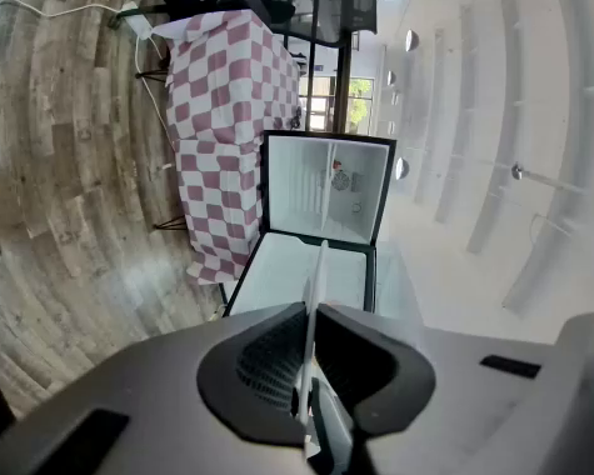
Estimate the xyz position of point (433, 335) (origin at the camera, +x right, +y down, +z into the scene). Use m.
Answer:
(0.054, 0.042, 0.063)

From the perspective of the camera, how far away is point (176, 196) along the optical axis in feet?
3.839

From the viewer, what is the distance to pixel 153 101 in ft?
2.526

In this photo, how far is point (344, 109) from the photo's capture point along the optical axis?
0.942 m

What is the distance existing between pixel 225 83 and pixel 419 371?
736 millimetres

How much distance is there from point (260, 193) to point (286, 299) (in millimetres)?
425

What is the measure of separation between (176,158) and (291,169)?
1.650 ft

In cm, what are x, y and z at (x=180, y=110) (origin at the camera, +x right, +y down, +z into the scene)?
(-45.2, -46.6, 56.1)

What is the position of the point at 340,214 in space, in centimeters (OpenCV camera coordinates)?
(21.3, -11.2, 89.8)

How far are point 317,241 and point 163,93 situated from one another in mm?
1230

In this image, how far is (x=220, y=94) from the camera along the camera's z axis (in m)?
0.496

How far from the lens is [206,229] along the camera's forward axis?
2.543ft

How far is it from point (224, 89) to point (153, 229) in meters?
0.959

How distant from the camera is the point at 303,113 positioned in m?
1.037

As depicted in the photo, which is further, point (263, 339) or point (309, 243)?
point (309, 243)

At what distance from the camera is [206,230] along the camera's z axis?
2.556 ft

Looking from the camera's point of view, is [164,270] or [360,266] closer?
[360,266]

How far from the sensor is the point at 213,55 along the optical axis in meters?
0.436

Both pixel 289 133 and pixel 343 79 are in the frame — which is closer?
pixel 289 133

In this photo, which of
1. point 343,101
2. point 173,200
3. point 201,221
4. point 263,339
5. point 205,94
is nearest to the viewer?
point 263,339

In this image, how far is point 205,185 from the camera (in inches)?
26.57

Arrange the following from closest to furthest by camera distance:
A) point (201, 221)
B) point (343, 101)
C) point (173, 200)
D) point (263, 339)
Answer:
1. point (263, 339)
2. point (201, 221)
3. point (343, 101)
4. point (173, 200)

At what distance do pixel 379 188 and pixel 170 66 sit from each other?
3.109 ft
